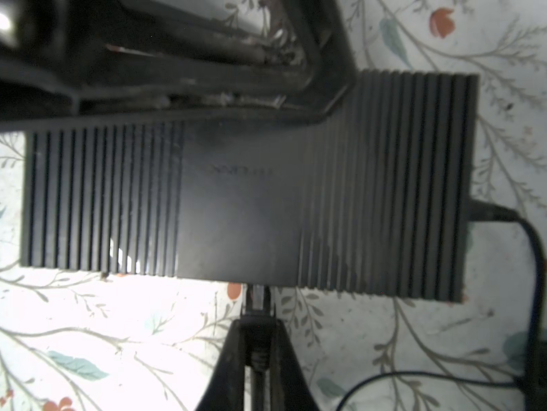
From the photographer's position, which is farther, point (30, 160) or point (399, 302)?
point (399, 302)

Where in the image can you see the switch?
[247, 199]

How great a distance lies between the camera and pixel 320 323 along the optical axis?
0.331 ft

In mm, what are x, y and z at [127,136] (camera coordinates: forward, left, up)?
(74, 49, 22)

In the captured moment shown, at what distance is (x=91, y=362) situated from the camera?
9.8 centimetres

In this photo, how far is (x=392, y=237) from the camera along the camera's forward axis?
0.248 feet

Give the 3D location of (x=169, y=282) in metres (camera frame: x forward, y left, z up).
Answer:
(0.098, 0.046, -0.031)

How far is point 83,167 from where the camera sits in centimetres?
7.5

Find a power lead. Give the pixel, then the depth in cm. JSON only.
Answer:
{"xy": [496, 213], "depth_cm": 9.9}

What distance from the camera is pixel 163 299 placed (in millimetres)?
98

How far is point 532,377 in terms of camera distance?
4.07 inches

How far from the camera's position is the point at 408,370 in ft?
0.338

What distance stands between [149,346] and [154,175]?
7.3 cm

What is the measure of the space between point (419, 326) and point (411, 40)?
0.112m

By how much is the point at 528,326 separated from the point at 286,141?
125 mm

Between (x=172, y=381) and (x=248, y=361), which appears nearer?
(x=248, y=361)

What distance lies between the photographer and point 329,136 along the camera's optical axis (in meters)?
0.077

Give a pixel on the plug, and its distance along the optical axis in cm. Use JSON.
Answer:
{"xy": [257, 302], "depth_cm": 9.1}

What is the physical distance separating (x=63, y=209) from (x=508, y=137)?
17.2 cm
